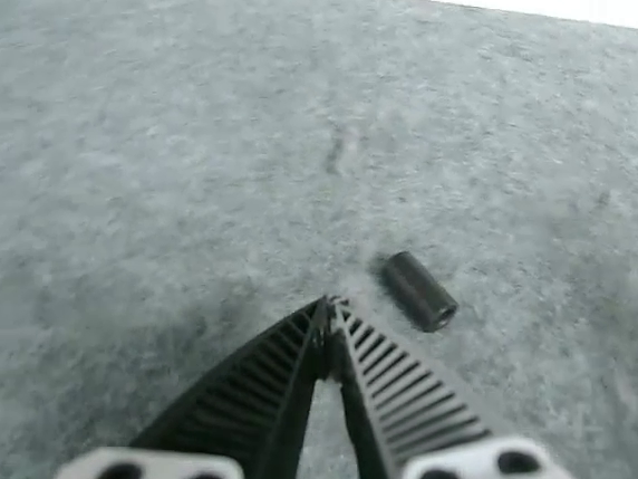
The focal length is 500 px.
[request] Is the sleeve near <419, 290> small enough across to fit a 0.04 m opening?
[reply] yep
